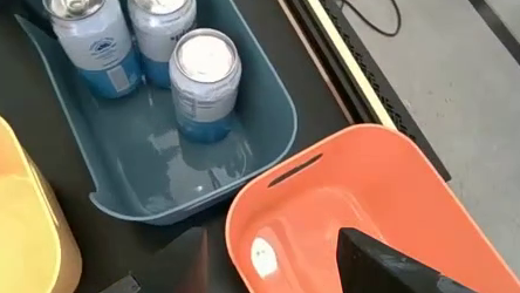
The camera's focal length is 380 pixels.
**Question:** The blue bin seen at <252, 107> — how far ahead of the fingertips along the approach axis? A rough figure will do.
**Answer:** That'd be 30 centimetres.

